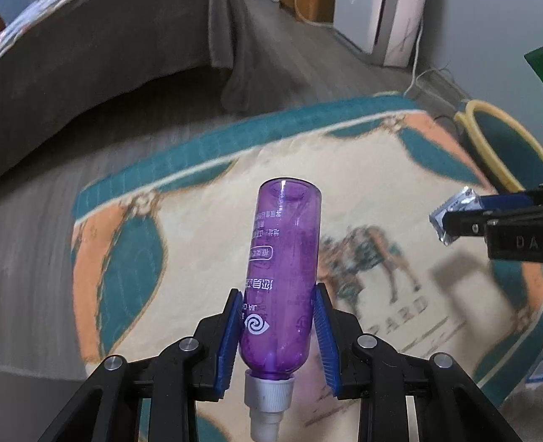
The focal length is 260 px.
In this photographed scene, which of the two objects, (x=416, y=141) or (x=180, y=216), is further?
(x=416, y=141)

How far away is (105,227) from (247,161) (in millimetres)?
171

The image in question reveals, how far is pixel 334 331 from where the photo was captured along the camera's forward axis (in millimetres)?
81

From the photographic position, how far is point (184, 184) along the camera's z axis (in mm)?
259

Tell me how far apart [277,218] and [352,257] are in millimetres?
132

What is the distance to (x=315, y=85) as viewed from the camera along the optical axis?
0.772m

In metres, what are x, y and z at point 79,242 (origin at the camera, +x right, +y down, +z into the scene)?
(-0.212, 0.021, 0.227)

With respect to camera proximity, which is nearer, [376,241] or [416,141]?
[376,241]

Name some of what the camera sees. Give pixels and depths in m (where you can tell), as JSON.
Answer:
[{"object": "white appliance", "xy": [396, 4]}, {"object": "purple plastic bottle", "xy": [281, 273], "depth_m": 0.105}, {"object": "grey cover", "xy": [69, 75]}, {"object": "packet", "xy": [461, 202], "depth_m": 0.168}]

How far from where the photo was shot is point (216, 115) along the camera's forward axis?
2.259ft

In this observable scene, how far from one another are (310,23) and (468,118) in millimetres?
1360

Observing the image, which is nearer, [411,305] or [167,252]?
[411,305]

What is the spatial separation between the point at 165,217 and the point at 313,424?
22.9 cm

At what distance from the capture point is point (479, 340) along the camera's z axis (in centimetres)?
16.6

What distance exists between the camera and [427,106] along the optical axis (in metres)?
0.734

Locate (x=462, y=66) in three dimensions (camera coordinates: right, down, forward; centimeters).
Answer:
(71.0, -59.4, 64.3)

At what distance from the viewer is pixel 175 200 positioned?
9.90 inches

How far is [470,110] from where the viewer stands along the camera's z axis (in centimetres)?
28.9
